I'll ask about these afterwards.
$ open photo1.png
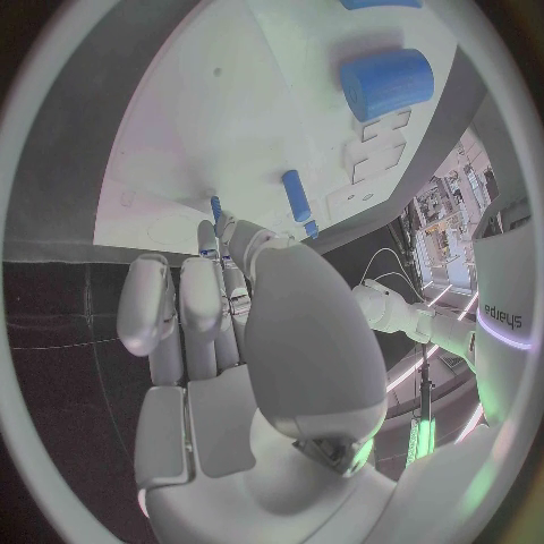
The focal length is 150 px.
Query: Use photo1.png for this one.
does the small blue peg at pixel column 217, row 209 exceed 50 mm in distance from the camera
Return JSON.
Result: {"result": true}
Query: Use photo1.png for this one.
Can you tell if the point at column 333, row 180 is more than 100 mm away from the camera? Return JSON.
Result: {"result": true}
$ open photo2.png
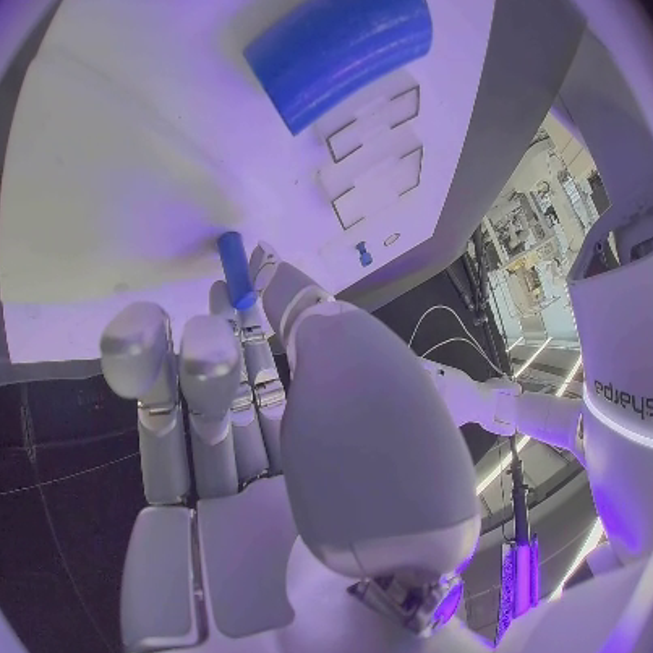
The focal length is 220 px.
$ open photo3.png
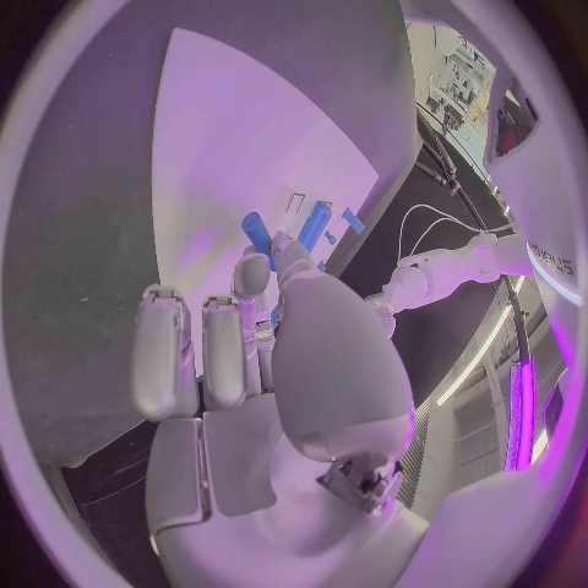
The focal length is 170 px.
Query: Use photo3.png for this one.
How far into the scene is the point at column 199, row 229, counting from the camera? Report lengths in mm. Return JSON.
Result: {"result_mm": 110}
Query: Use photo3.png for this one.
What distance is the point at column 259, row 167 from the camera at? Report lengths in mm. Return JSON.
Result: {"result_mm": 111}
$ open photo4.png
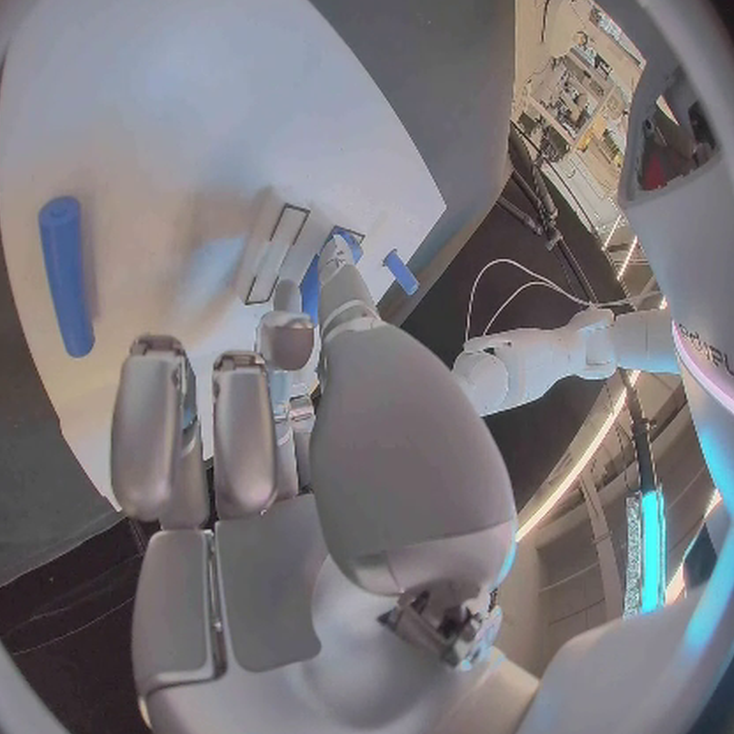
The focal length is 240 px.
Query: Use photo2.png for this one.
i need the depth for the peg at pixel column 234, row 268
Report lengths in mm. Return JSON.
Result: {"result_mm": 121}
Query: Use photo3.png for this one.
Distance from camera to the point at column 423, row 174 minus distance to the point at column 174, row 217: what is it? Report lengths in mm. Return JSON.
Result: {"result_mm": 407}
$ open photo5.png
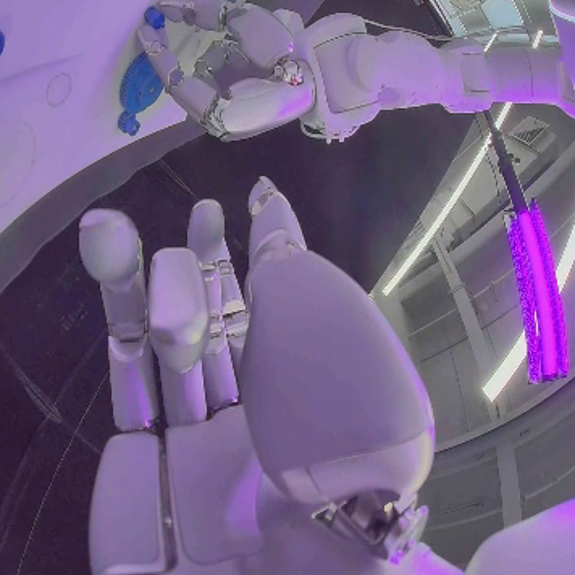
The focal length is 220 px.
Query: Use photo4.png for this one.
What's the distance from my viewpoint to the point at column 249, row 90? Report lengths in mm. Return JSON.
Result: {"result_mm": 55}
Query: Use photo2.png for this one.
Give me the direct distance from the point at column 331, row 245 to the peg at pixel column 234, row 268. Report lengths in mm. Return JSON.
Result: {"result_mm": 117}
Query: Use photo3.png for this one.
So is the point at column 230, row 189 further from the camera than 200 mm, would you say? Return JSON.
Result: {"result": false}
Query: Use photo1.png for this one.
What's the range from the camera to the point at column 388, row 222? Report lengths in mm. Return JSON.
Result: {"result_mm": 571}
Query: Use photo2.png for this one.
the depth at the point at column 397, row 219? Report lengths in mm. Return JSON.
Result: {"result_mm": 229}
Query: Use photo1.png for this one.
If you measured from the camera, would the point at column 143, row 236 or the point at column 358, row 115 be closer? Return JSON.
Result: {"result": "point at column 358, row 115"}
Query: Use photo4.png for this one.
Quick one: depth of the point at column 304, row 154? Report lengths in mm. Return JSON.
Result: {"result_mm": 93}
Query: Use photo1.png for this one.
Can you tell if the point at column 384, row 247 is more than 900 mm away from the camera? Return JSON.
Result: {"result": false}
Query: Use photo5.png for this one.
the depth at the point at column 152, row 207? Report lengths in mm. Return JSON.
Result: {"result_mm": 674}
